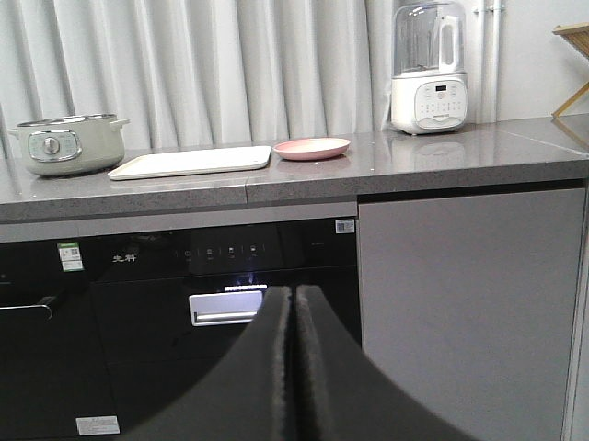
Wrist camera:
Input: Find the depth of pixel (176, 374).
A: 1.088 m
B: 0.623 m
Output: A: 1.088 m
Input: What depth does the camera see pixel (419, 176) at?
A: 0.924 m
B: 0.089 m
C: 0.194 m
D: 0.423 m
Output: A: 0.924 m
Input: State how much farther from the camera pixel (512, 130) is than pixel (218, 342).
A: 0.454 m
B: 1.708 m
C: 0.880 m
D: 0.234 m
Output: D: 0.234 m
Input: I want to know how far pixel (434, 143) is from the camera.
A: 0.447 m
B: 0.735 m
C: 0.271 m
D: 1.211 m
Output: D: 1.211 m
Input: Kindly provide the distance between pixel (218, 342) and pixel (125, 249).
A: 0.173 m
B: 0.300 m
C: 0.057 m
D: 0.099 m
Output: B: 0.300 m
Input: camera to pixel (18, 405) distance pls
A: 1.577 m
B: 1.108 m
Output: B: 1.108 m
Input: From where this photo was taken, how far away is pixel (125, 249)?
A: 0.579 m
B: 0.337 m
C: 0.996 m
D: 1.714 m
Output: C: 0.996 m
